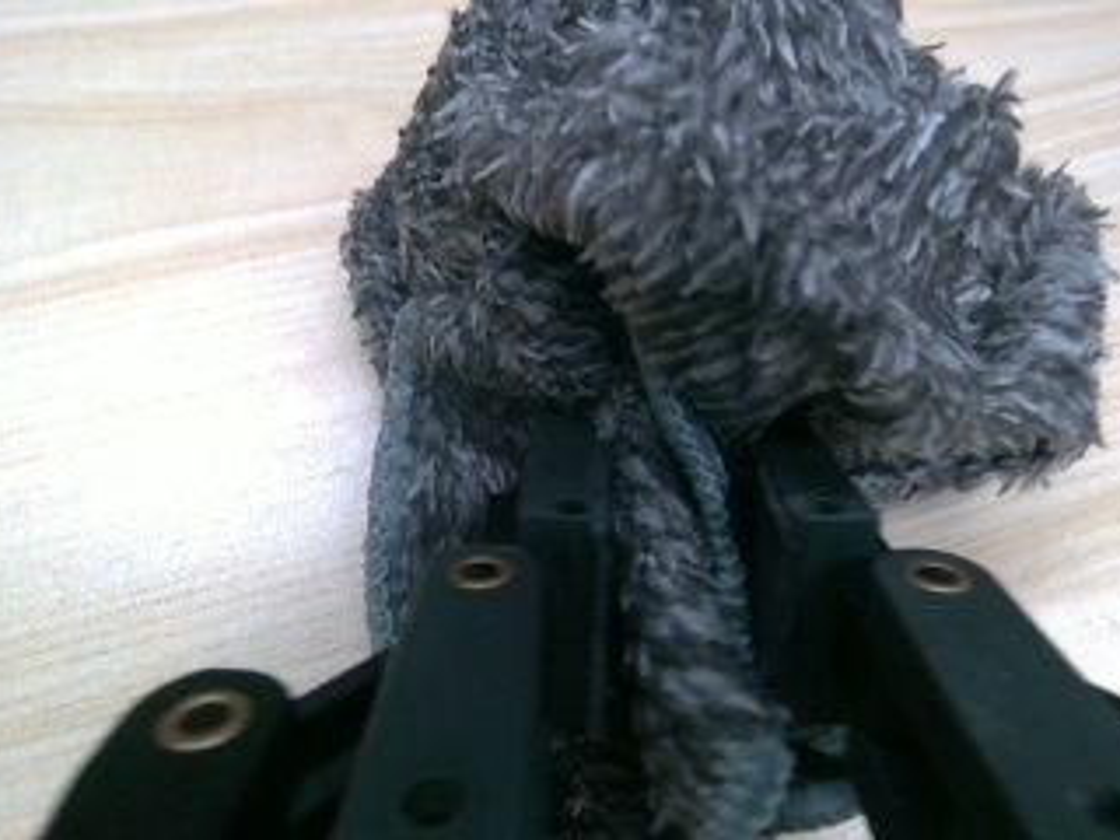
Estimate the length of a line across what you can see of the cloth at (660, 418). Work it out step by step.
Actual size ≈ 8.8 cm
Edge pixels: (386, 418), (1093, 418)
Apparent size = 1093 − 386 = 707 px
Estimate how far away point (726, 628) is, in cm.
8.2
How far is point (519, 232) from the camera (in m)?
0.090
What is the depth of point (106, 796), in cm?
5.2
